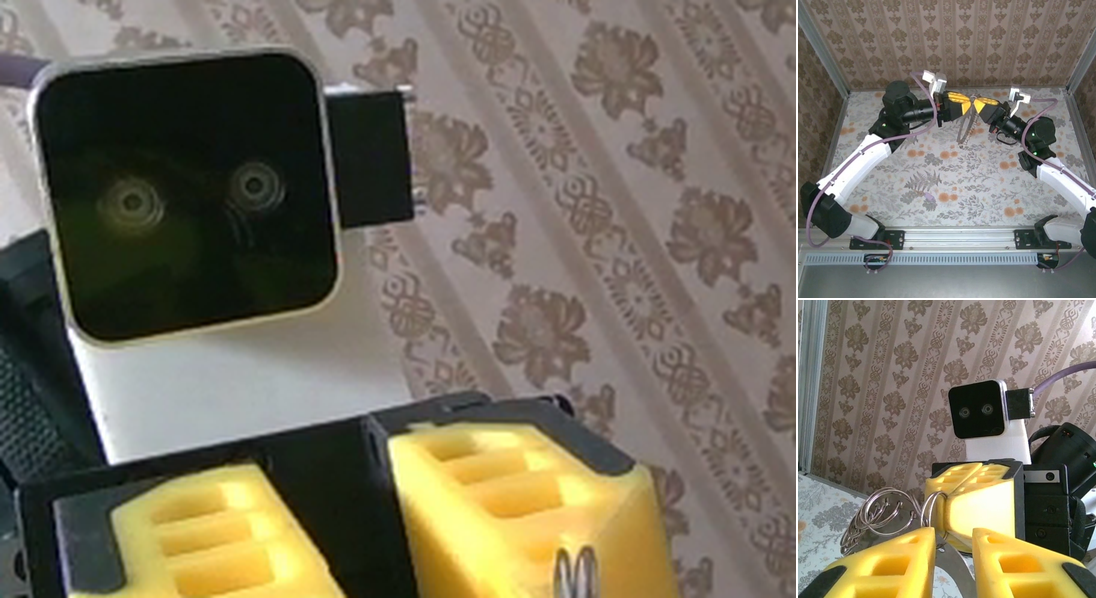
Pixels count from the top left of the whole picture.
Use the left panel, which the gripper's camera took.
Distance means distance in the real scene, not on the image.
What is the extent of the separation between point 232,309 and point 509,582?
8.8 centimetres

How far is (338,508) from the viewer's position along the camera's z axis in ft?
0.592

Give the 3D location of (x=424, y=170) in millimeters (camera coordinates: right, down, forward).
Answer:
(19, -87, 783)

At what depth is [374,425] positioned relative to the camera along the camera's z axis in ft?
0.585

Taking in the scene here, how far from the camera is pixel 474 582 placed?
12.9 cm

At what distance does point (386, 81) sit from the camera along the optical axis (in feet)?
2.577

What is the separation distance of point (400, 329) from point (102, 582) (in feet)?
2.112

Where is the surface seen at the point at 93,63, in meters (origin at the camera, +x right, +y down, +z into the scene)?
(-0.045, -0.035, 0.179)

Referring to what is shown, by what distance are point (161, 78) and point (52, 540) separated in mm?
69

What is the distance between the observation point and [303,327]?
0.208m

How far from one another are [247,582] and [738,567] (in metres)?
0.705

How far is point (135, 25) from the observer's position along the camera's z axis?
77.4cm

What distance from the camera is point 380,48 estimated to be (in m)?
0.787

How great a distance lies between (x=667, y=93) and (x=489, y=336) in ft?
0.706

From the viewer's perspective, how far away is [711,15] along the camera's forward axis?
2.654 feet

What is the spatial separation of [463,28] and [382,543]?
656 millimetres

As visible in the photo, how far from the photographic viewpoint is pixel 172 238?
18.7cm

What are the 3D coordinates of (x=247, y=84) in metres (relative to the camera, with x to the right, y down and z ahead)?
(-0.023, -0.033, 0.184)
